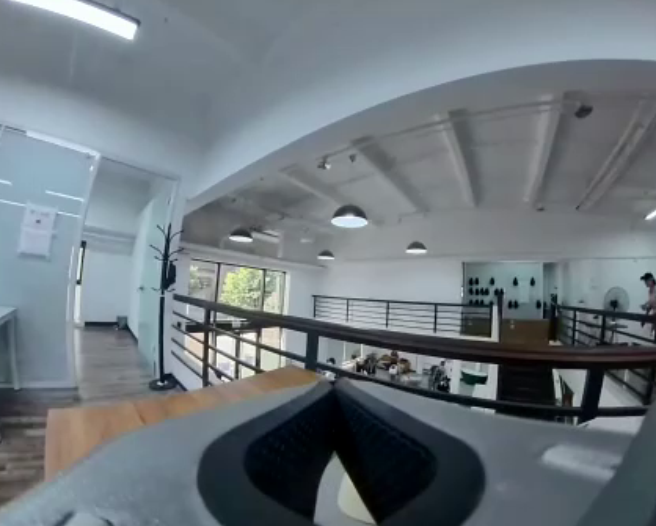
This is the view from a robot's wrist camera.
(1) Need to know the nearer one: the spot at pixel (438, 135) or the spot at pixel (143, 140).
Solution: Looks like the spot at pixel (143, 140).
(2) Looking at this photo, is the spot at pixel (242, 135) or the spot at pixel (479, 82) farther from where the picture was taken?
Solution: The spot at pixel (242, 135).
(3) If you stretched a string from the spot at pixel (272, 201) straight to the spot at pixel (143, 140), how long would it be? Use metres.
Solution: The distance is about 3.95 metres.
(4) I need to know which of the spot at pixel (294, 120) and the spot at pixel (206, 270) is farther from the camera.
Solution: The farther one is the spot at pixel (206, 270).
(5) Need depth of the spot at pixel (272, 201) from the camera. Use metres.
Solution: Looks like 6.07 metres.
